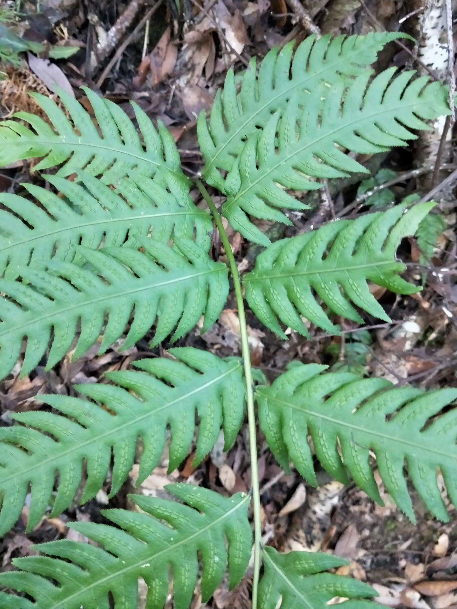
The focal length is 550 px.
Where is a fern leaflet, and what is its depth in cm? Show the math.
Location: (325, 141)
Opposite edges: (222, 206), (427, 79)
Apparent span = sqrt((427 - 222)^2 + (206 - 79)^2) = 241 px
Real span: about 16.9 cm
Depth = focal length * real span / apparent span = 550 * 16.9 / 241 = 38.6 cm
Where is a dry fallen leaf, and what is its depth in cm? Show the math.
Location: (49, 74)
Opposite edges: (26, 55), (74, 94)
Apparent span = sqrt((74 - 26)^2 + (94 - 55)^2) = 62 px
Real span: about 5.9 cm
Depth = focal length * real span / apparent span = 550 * 5.9 / 62 = 52.3 cm
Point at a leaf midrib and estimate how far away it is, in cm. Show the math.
Location: (314, 143)
Opposite edges: (222, 206), (420, 100)
Apparent span = sqrt((420 - 222)^2 + (206 - 100)^2) = 225 px
Real span: about 15.8 cm
Depth = focal length * real span / apparent span = 550 * 15.8 / 225 = 38.6 cm
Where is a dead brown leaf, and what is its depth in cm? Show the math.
Location: (162, 58)
Opposite edges: (155, 86), (169, 26)
Apparent span = sqrt((169 - 155)^2 + (86 - 26)^2) = 62 px
Real span: about 6.2 cm
Depth = focal length * real span / apparent span = 550 * 6.2 / 62 = 55.0 cm
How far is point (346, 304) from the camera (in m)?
0.35
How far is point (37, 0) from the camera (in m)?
0.54
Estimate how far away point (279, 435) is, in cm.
35.0
